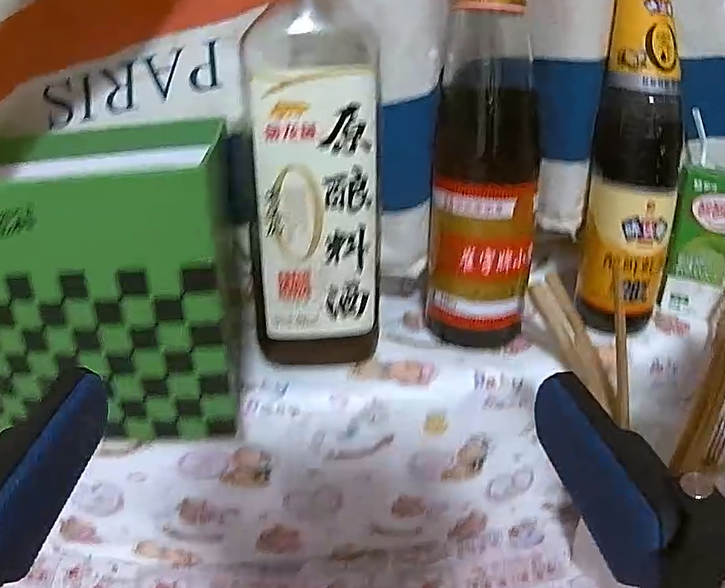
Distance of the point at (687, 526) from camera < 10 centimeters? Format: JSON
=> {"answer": true}
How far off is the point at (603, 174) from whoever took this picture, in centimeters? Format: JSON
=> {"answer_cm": 28.6}
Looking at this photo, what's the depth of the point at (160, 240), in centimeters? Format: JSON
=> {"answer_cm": 18.4}
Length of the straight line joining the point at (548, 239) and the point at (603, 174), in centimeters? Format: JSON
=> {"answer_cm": 10.8}
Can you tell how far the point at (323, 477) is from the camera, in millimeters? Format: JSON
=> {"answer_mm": 288}
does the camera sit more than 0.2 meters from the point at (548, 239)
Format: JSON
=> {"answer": true}
